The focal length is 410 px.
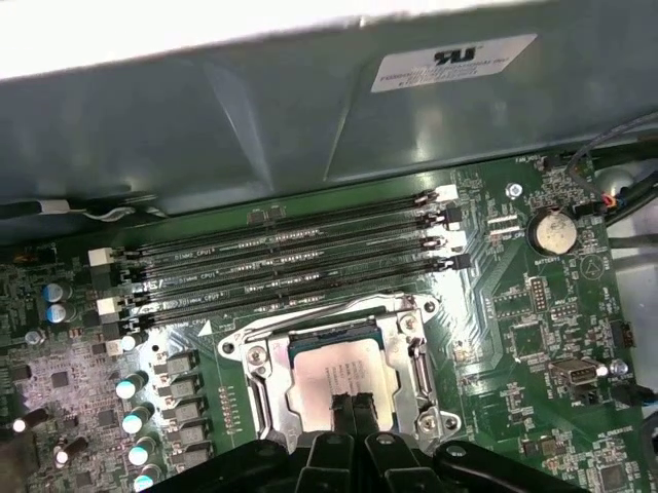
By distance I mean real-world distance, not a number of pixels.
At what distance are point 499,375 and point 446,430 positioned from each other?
36 mm

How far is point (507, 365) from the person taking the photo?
194 mm

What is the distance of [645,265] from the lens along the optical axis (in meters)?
0.217

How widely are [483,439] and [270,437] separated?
10.0cm

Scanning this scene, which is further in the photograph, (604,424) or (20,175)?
(604,424)

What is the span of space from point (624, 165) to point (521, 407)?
5.55 inches

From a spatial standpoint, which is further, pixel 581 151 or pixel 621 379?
pixel 621 379

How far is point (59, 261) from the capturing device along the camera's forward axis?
0.180 metres

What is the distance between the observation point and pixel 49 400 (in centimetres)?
17.8

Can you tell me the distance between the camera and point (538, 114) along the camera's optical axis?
0.132 meters

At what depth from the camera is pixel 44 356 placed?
178 millimetres

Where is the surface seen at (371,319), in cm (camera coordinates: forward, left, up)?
(18.4, -2.0, -3.1)

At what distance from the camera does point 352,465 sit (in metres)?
0.096

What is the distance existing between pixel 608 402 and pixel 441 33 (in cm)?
20.8

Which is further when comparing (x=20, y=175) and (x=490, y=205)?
(x=490, y=205)

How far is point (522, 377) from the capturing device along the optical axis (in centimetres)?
19.4

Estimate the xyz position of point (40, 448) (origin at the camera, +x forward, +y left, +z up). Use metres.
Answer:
(0.177, 0.125, -0.087)

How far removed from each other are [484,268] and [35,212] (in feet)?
0.602

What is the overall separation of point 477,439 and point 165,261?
16.7cm

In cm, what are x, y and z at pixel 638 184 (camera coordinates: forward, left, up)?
(21.1, -16.3, 3.5)

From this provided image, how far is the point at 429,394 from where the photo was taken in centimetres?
18.5

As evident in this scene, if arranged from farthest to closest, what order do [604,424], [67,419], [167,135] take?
1. [604,424]
2. [67,419]
3. [167,135]

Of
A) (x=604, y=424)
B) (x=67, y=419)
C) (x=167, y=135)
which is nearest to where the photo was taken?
(x=167, y=135)
